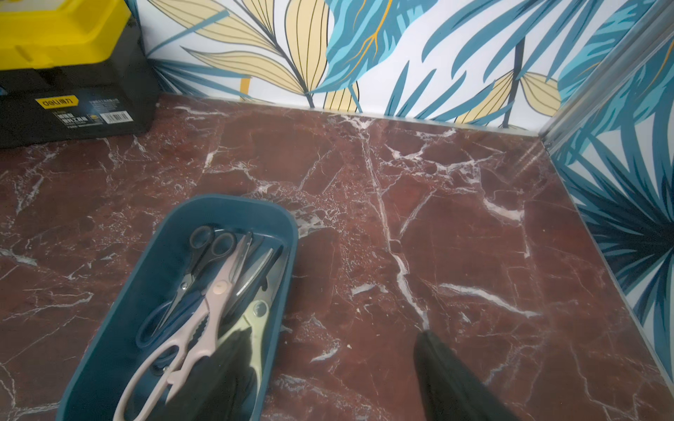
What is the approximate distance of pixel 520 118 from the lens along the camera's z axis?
1.694 feet

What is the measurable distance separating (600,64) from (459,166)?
0.289 m

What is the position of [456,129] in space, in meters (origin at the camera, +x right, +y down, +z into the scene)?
(0.263, -0.154, 0.499)

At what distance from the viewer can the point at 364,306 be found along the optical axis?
307mm

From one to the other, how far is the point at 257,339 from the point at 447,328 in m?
0.231

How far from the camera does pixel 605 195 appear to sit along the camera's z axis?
42.1 centimetres

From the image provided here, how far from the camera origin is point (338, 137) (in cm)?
47.1

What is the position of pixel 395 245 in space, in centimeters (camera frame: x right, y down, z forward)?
(9.6, 5.2, 35.4)

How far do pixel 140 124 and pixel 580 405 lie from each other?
0.736 metres

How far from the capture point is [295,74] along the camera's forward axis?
49.3 centimetres

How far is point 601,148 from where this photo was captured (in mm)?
435

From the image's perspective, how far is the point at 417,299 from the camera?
315 millimetres

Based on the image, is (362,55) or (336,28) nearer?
(336,28)

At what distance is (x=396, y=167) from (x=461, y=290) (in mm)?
216

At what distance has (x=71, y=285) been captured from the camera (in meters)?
0.305

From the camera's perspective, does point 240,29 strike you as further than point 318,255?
Yes

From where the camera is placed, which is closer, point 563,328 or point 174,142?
point 563,328

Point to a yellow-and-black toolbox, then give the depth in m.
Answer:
(61,54), 0.320 m
